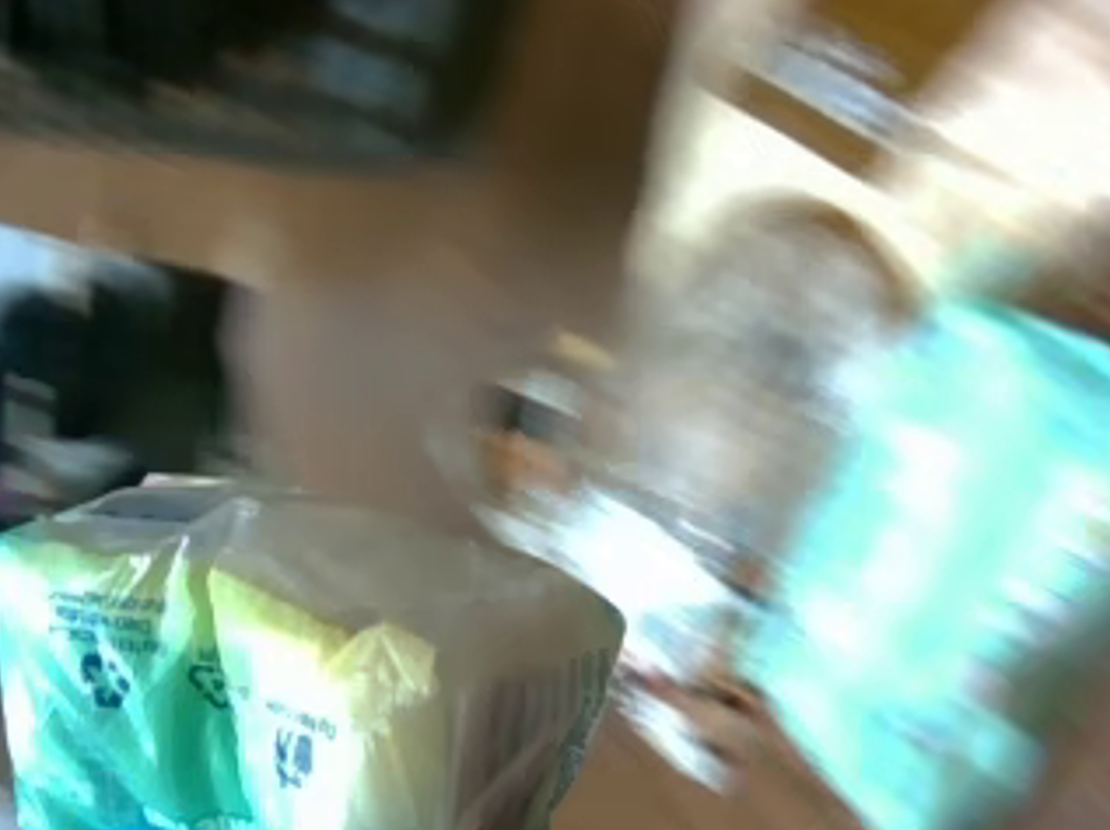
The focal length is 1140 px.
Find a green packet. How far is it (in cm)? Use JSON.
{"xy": [1038, 485], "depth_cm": 20.8}
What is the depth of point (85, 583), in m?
0.10
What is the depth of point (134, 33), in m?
0.31
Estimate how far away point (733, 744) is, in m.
0.32
